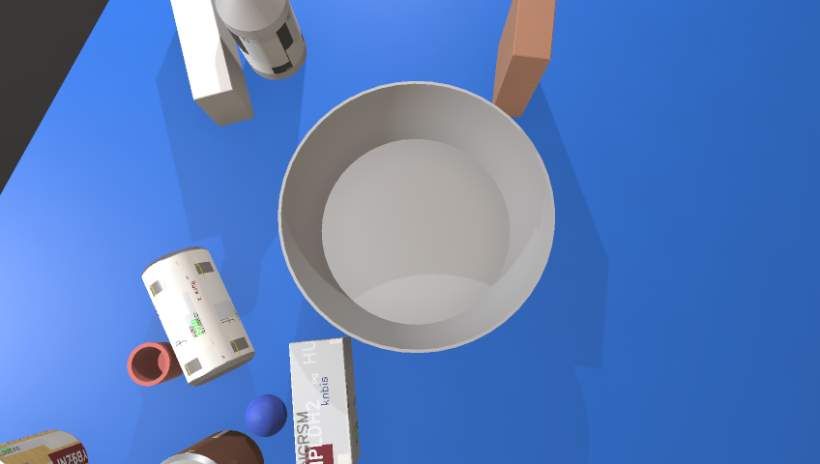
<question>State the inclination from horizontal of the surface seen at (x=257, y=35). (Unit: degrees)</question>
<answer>89°</answer>
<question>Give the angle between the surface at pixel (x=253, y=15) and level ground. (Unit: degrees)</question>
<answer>56°</answer>
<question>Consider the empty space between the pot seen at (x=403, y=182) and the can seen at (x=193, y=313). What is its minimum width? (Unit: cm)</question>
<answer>8 centimetres</answer>
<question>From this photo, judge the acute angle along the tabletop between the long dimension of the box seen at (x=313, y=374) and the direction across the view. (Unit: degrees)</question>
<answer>84°</answer>
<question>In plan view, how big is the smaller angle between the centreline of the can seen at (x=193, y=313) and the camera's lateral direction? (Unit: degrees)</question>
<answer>63°</answer>
